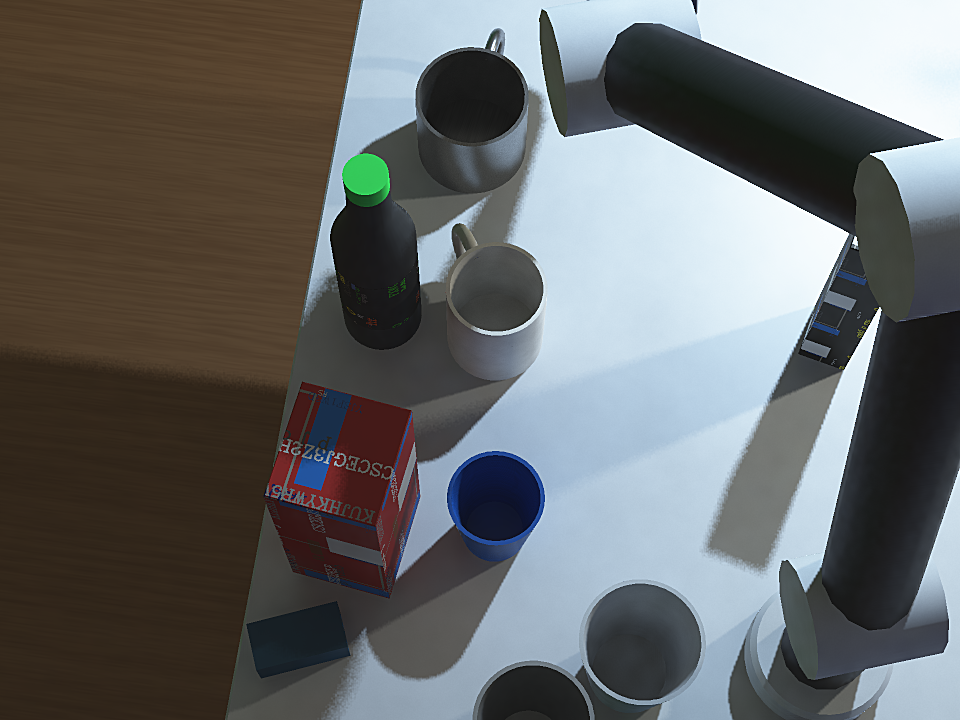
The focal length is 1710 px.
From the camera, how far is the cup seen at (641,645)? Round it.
1.2 m

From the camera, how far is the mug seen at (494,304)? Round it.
1.3 m

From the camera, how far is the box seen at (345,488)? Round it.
1.1 m

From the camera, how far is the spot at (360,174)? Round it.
1.1 m

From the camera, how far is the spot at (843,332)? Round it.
1.2 m

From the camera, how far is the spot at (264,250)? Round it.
2.3 m

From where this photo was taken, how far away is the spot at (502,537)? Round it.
1.2 m

